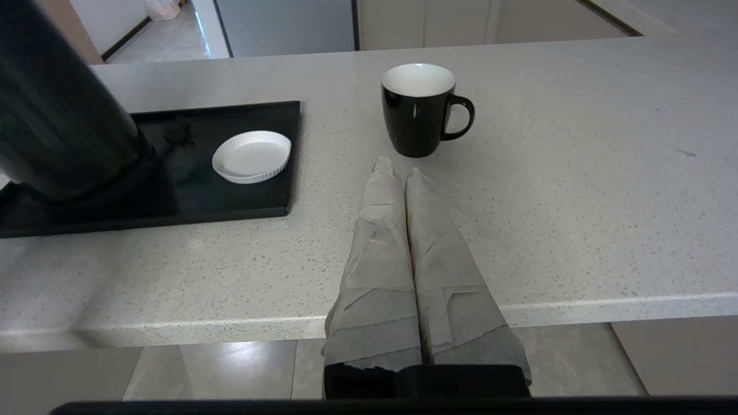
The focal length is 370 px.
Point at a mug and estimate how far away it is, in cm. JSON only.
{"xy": [418, 98], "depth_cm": 41.1}
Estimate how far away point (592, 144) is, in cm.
49.8
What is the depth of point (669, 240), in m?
0.383
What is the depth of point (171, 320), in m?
0.336
